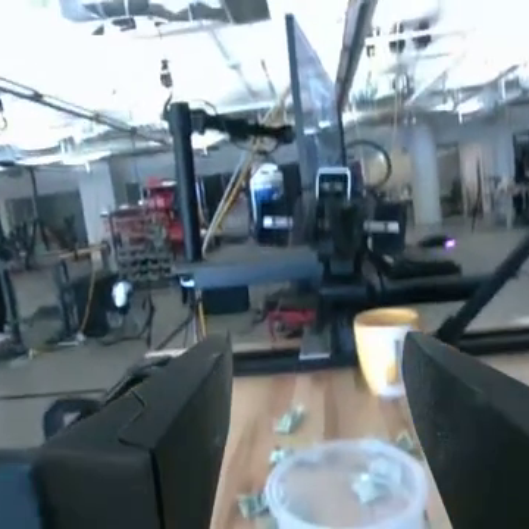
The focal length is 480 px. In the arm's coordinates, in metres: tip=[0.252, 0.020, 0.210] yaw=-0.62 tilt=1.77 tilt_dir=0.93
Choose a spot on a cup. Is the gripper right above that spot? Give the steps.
Cup: pixel (344, 485)
Going straight down, the gripper lands: below the image
Error right in the image ~ 0.019 m
Error up in the image ~ 0.223 m
Image right, in the arm's axes = (cos(yaw), sin(yaw)) = (cos(-0.62), sin(-0.62)) = (0.814, -0.581)
Image up, in the arm's axes = (-sin(yaw), cos(yaw)) = (0.581, 0.814)
Move = error right * image right + error up * image up = 0.019 * (0.814, -0.581) + 0.223 * (0.581, 0.814) = (0.145, 0.170) m
New position = tip + move = (0.252, 0.020) + (0.145, 0.170) = (0.397, 0.190) m
Distance to move = sqrt(0.145**2 + 0.170**2) = 0.223 m
Lined up (within 0.02 m)? 0.223 >= 0.02, so no
